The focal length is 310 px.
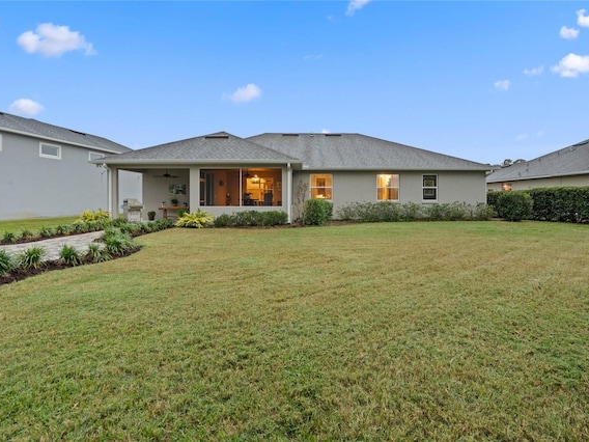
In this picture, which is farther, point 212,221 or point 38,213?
point 38,213

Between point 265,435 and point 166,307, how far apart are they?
2.39 meters

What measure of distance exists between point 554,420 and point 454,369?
2.05ft

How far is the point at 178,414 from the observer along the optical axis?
1.99 metres

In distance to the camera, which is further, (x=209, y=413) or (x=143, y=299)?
(x=143, y=299)

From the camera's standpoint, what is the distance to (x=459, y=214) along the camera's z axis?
1554 centimetres

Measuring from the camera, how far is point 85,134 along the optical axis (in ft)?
72.1

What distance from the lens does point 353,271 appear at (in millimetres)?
5376

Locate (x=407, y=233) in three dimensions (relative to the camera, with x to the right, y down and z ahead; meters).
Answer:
(3.72, 0.42, 10.23)

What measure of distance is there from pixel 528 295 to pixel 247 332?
3586mm

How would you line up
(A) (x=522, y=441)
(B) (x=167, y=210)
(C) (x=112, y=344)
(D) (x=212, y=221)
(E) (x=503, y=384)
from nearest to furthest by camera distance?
(A) (x=522, y=441) < (E) (x=503, y=384) < (C) (x=112, y=344) < (D) (x=212, y=221) < (B) (x=167, y=210)

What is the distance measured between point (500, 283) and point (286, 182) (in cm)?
1013

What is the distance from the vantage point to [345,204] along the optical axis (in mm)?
15834

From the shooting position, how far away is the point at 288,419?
6.27 feet

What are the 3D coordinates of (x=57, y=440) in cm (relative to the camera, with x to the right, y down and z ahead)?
(-133, 123, 182)

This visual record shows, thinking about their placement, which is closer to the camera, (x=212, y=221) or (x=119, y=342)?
(x=119, y=342)

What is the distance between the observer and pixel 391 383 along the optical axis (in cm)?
222

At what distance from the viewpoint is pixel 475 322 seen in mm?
3175

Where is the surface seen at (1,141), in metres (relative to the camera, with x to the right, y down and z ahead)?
(-13.74, -3.74, 15.33)

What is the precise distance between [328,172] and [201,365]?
555 inches

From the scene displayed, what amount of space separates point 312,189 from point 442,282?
463 inches

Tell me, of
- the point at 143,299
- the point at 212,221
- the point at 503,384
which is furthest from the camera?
the point at 212,221

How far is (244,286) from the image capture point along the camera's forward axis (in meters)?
4.56
